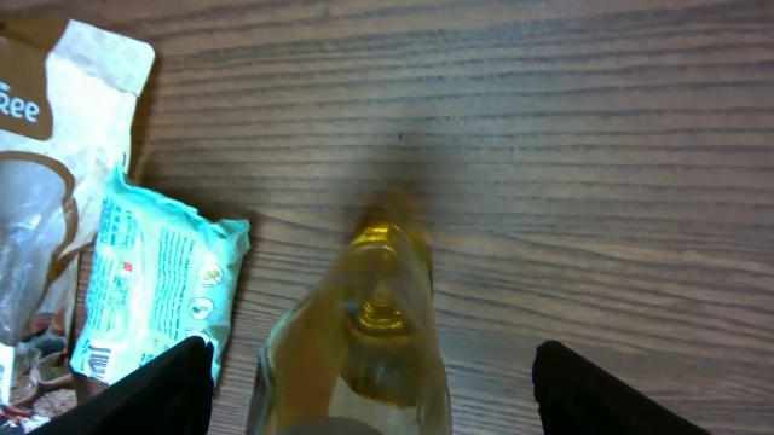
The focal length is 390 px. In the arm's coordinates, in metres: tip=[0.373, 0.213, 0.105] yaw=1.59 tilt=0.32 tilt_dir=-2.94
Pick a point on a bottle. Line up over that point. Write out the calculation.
Bottle: at (351, 380)
Spot straight below the gripper: (382, 359)
Gap right in the picture ≈ -0.005 m
Gap up in the picture ≈ 0.008 m (as if seen from straight overhead; perspective puts the point's pixel below the landing spot)
Picture right, in the arm's axes = (cos(yaw), sin(yaw)) = (cos(1.59), sin(1.59)) = (-0.019, 1.000)
Picture up, in the arm's axes = (-sin(yaw), cos(yaw)) = (-1.000, -0.019)
Move = gap right * picture right + gap up * picture up = -0.005 * (-0.019, 1.000) + 0.008 * (-1.000, -0.019) = (-0.008, -0.005) m
New position = tip + move = (0.373, 0.213) + (-0.008, -0.005) = (0.365, 0.208) m
Length of the move = sqrt((-0.008)^2 + (-0.005)^2) = 0.009 m
Lined up before moving (within 0.02 m)? 0.009 < 0.02, so yes
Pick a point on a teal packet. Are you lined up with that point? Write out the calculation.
Teal packet: at (167, 254)
Spot straight below the gripper: (382, 359)
Gap right in the picture ≈ -0.106 m
Gap up in the picture ≈ 0.006 m
Picture right, in the arm's axes = (cos(yaw), sin(yaw)) = (cos(1.59), sin(1.59)) = (-0.019, 1.000)
Picture up, in the arm's axes = (-sin(yaw), cos(yaw)) = (-1.000, -0.019)
Move = gap right * picture right + gap up * picture up = -0.106 * (-0.019, 1.000) + 0.006 * (-1.000, -0.019) = (-0.004, -0.106) m
New position = tip + move = (0.373, 0.213) + (-0.004, -0.106) = (0.369, 0.107) m
Length of the move = sqrt((-0.004)^2 + (-0.106)^2) = 0.106 m
Lined up (within 0.02 m)? 0.106 >= 0.02, so no
